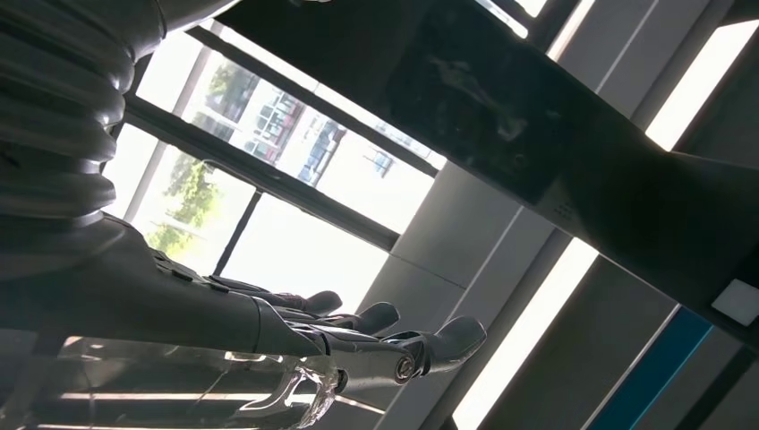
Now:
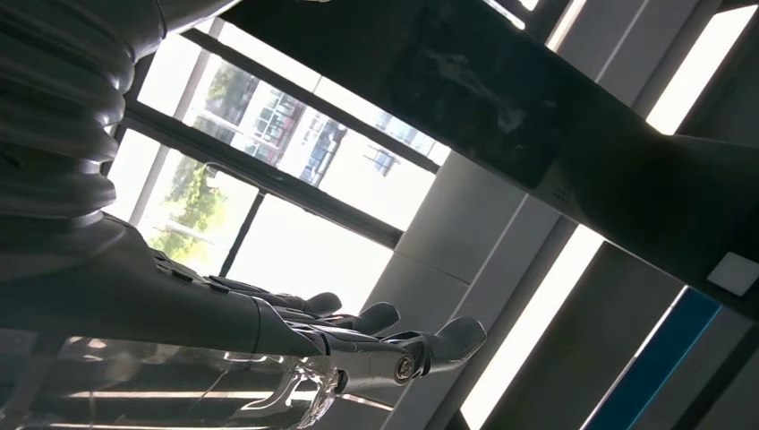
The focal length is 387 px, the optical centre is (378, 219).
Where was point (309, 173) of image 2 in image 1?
[307, 172]
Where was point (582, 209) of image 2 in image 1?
[584, 226]
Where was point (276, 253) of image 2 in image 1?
[271, 251]
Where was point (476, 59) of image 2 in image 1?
[478, 67]
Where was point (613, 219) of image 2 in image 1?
[615, 236]
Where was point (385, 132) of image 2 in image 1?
[384, 133]
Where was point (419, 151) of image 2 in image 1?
[418, 154]
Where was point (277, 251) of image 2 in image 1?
[272, 250]
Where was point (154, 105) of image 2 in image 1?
[153, 100]
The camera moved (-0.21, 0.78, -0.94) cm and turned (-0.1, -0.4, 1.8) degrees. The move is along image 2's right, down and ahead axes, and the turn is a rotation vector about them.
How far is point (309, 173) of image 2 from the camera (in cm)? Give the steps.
In image 1: (307, 172)
Lens distortion: small
Without the rotation = (307, 172) rotated by (0.1, 0.4, -1.8) degrees = (308, 174)
Shift in x = 308 − 309 = -1 px, too small to triangulate
Depth ≈ 245.3 cm
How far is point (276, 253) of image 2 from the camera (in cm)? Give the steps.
In image 1: (271, 251)
Lens distortion: small
Without the rotation = (271, 251) rotated by (0.1, 0.4, -1.8) degrees = (275, 254)
Shift in x = 275 − 276 = -1 px, too small to triangulate
Depth ≈ 259.1 cm
